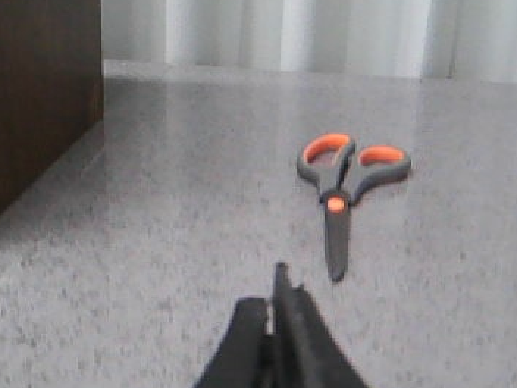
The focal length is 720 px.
### Does a rightward nudge carry the scissors toward the centre or away from the centre of the image?
(1) away from the centre
(2) toward the centre
(1)

### The scissors would fall on which page of a book spread, left or right, if the image is printed mirrored?
(1) left
(2) right
(1)

